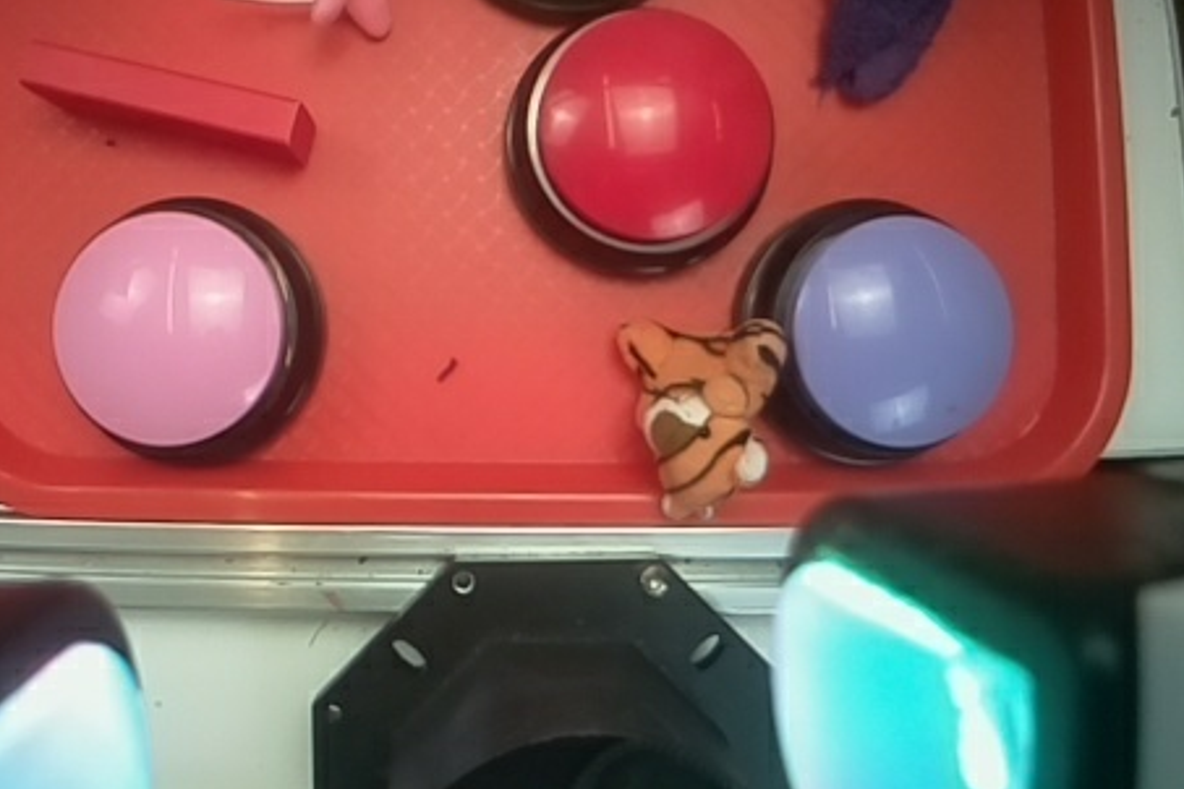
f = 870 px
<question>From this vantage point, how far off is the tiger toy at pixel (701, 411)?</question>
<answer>Approximately 26.6 cm.</answer>
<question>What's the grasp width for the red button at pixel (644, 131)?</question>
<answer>Approximately 7.9 cm.</answer>
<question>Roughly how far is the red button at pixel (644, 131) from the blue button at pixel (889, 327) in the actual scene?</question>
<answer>Approximately 9.9 cm.</answer>
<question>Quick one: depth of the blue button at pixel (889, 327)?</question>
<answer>Approximately 26.7 cm.</answer>
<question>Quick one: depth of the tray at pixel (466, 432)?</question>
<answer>Approximately 29.0 cm.</answer>
